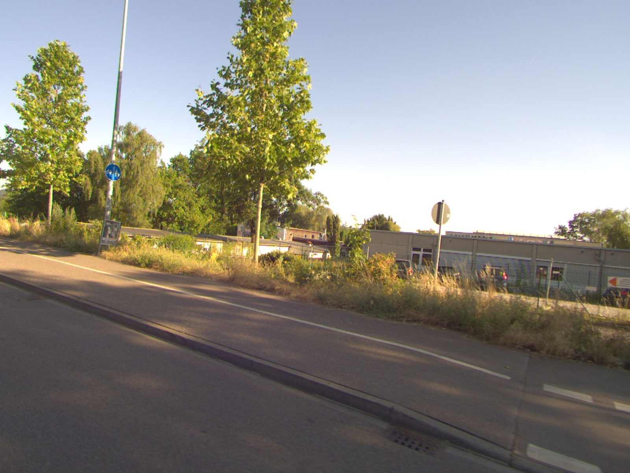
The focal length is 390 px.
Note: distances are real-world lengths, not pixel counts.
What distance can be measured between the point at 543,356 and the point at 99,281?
8837 millimetres

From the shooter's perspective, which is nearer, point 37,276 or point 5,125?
point 37,276

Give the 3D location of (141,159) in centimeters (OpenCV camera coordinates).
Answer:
(-2375, -1012, 5225)

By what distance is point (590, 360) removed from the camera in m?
6.48

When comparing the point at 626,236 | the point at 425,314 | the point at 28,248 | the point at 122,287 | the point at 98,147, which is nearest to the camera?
the point at 425,314

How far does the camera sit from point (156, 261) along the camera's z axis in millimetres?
11391

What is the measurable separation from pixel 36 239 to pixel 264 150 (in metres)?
12.0

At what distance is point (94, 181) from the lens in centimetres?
5130

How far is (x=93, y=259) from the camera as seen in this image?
1239 cm

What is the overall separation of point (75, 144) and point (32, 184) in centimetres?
280

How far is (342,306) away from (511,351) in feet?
10.4

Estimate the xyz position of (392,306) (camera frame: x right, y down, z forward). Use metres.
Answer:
(1.59, 1.39, 8.04)

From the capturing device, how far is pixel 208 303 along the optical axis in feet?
24.1

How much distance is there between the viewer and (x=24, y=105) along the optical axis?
58.2ft

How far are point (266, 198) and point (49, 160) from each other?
38.2ft

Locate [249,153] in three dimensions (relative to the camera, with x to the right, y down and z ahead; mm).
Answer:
(-1772, -2165, 10494)

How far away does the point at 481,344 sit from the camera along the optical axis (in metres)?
6.49

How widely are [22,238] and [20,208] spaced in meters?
56.4

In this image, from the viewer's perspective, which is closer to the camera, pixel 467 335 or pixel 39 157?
pixel 467 335

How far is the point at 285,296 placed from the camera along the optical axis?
8960 millimetres

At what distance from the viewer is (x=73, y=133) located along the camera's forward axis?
55.5ft

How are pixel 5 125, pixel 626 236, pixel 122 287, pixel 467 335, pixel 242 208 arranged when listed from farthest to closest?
pixel 626 236 → pixel 242 208 → pixel 5 125 → pixel 122 287 → pixel 467 335

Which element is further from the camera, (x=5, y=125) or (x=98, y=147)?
(x=98, y=147)
